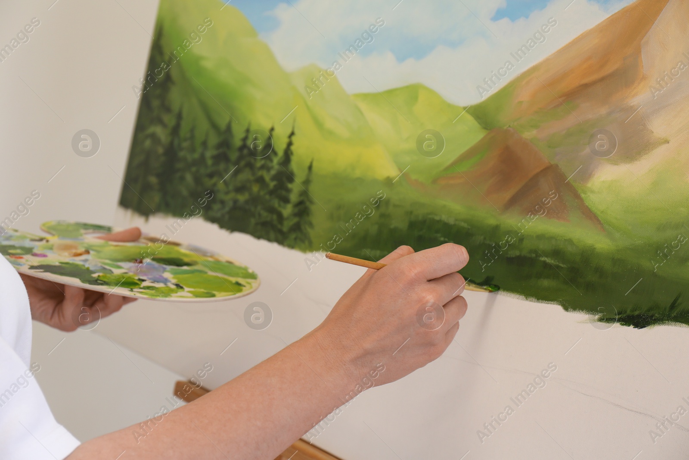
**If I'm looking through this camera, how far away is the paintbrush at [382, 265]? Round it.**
It's roughly 0.56 metres from the lens.

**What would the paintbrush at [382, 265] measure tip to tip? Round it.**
around 0.17 metres

